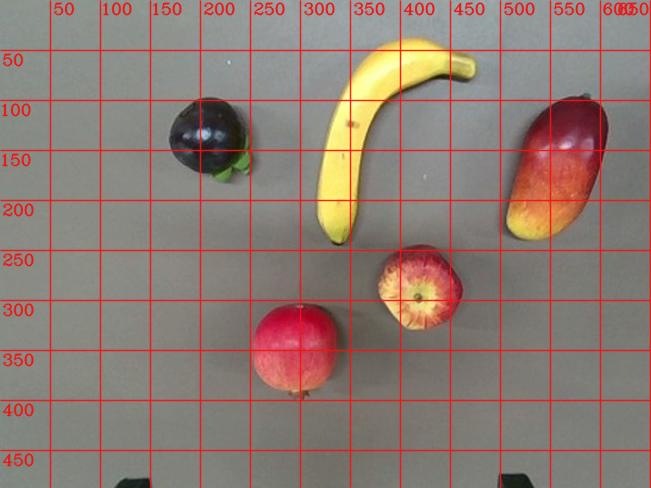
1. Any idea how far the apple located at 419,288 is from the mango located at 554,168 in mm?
142
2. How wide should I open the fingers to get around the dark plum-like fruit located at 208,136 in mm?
62
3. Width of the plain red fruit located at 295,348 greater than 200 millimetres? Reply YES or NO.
NO
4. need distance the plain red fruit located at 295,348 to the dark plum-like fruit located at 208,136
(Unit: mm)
188
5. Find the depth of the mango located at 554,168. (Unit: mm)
449
